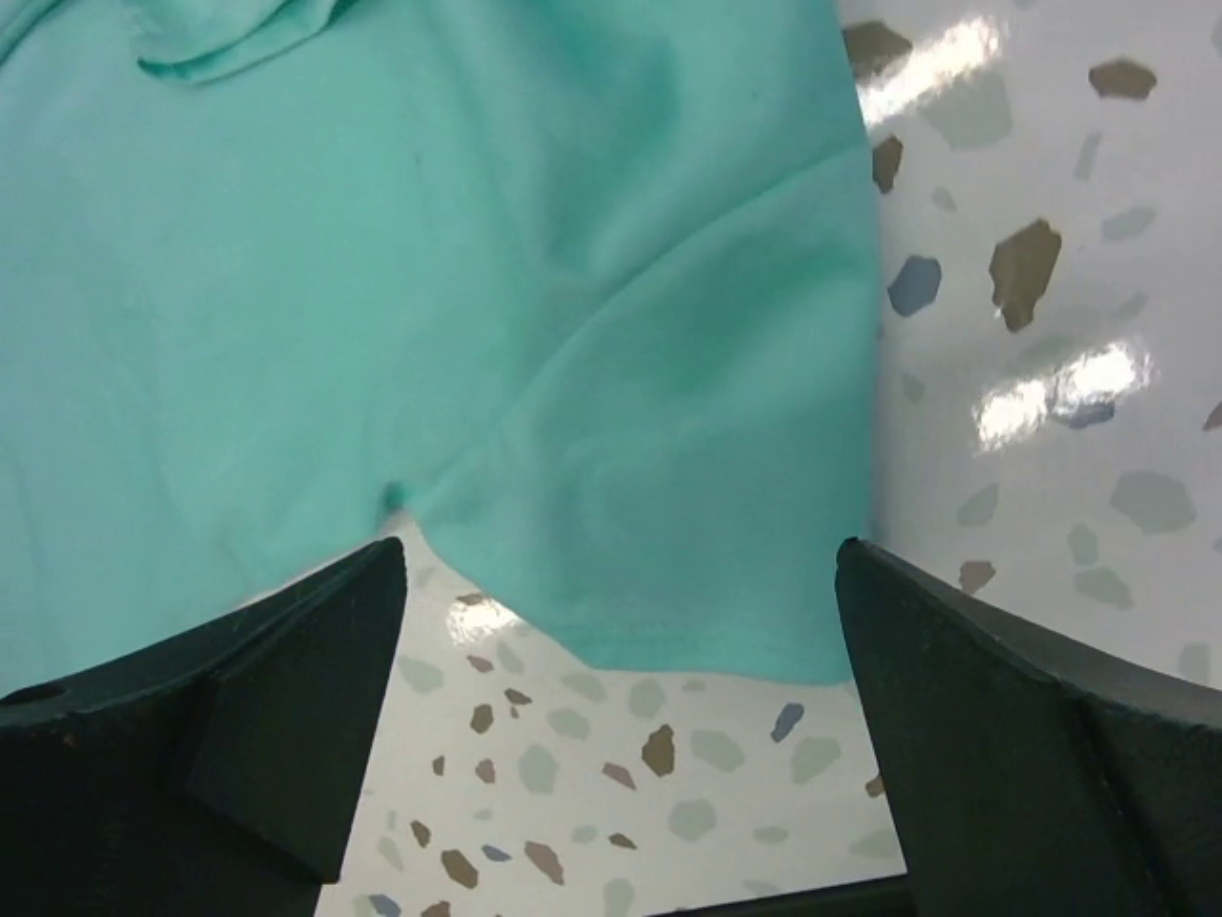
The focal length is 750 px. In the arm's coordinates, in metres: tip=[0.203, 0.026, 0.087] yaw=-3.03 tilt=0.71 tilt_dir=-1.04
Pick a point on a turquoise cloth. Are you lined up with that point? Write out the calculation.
Turquoise cloth: at (520, 268)
Spot straight below the gripper: (710, 470)
Offset right in the image ≈ -0.059 m
Offset up in the image ≈ 0.058 m
Image right, in the arm's axes = (cos(yaw), sin(yaw)) = (cos(-3.03), sin(-3.03)) = (-0.994, -0.111)
Image up, in the arm's axes = (-sin(yaw), cos(yaw)) = (0.111, -0.994)
Move = offset right × image right + offset up × image up = -0.059 × (-0.994, -0.111) + 0.058 × (0.111, -0.994) = (0.065, -0.051) m
Target = tip + move = (0.203, 0.026) + (0.065, -0.051) = (0.268, -0.025) m
Length of the move = √(0.065² + (-0.051)²) = 0.083 m
Lined up (within 0.02 m)? 0.083 ≥ 0.02, so no
